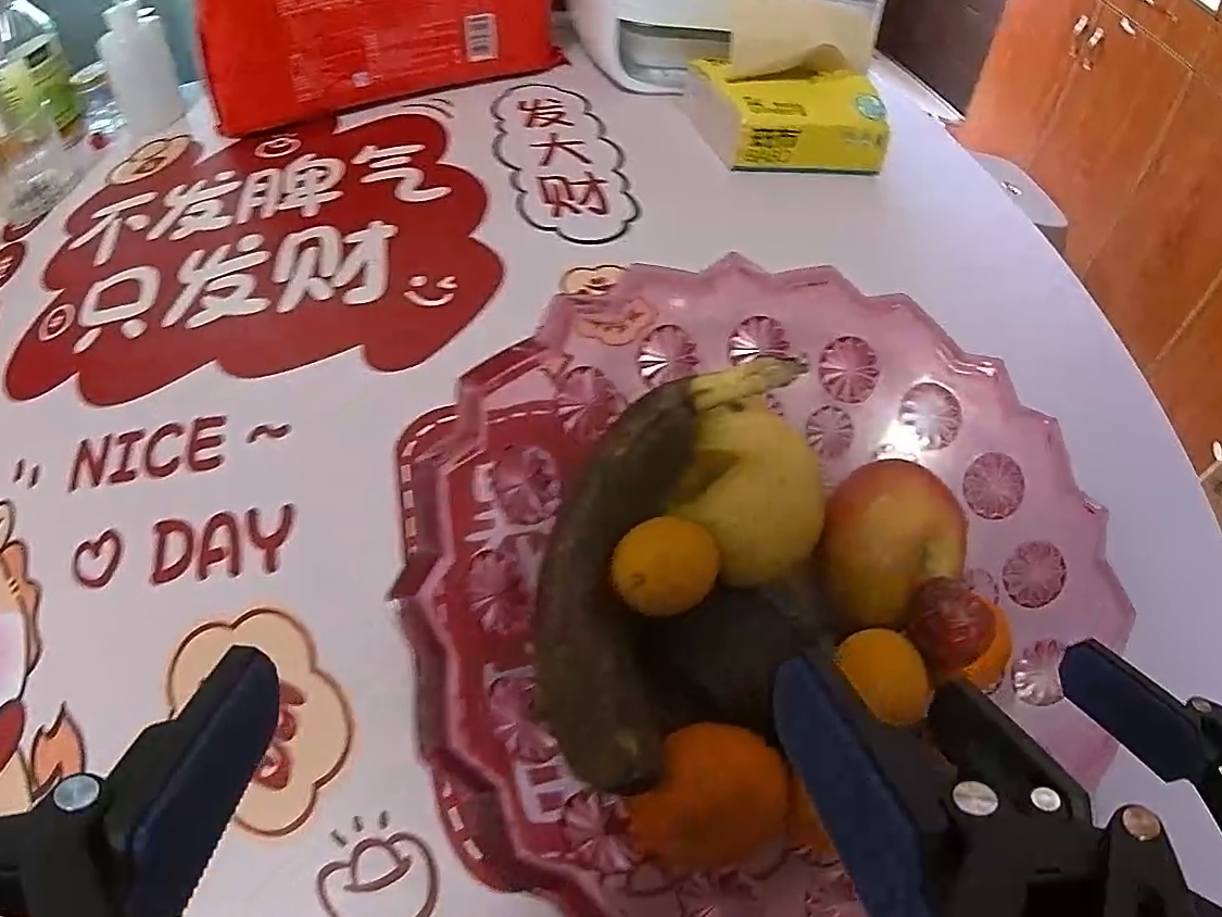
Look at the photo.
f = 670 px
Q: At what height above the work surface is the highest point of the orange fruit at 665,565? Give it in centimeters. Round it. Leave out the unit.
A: 8
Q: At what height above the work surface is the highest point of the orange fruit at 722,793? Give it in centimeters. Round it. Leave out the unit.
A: 7
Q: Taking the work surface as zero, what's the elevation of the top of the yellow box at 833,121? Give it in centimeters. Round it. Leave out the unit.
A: 6
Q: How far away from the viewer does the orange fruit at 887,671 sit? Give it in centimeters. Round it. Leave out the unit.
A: 17
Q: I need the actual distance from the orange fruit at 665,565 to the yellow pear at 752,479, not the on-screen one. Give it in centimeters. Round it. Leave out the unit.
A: 5
